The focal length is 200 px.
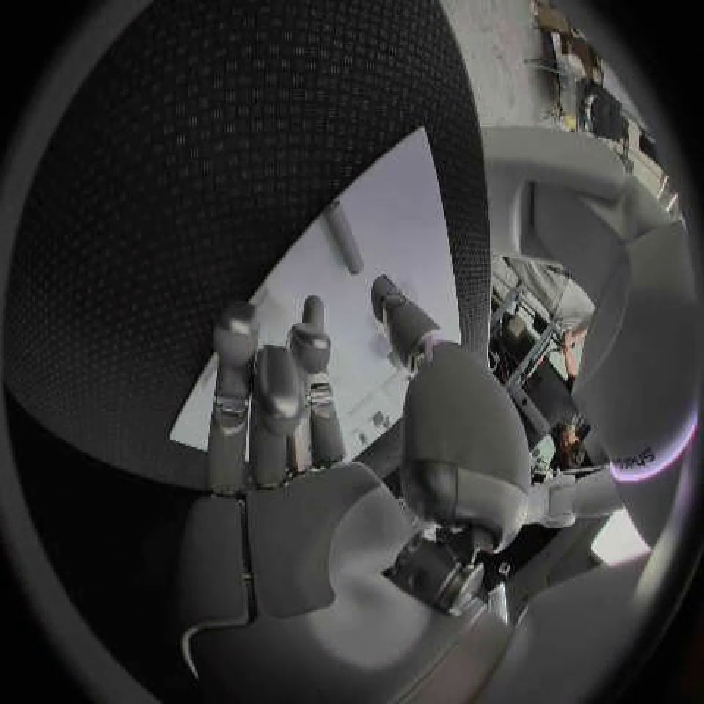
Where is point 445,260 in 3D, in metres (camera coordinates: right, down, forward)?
(0.121, -0.089, 0.216)

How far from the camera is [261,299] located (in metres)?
0.153

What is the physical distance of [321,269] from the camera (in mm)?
161

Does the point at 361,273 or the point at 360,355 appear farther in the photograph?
the point at 360,355

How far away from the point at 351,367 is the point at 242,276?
0.156m

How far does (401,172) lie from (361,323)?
0.128 m

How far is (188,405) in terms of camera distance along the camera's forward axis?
0.175m

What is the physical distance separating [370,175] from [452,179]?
0.102m

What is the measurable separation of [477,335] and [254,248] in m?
0.446

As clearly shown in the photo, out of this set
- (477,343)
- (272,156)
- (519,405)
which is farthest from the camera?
(519,405)

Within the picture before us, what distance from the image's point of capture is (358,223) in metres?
0.151

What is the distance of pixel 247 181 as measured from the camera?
0.343 ft

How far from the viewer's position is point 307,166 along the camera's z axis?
115mm

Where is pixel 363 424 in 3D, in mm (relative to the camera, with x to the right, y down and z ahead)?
(30, 112, 360)

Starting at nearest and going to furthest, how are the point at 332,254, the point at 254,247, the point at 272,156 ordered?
the point at 272,156, the point at 254,247, the point at 332,254

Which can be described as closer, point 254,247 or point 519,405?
point 254,247

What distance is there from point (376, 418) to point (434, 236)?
9.90 inches

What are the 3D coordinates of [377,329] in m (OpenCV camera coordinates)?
(0.036, -0.020, 0.230)

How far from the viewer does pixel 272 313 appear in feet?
0.538

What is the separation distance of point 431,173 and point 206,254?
201 millimetres

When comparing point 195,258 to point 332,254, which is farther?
point 332,254

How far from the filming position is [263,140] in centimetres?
9.4

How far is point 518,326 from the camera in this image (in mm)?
1139
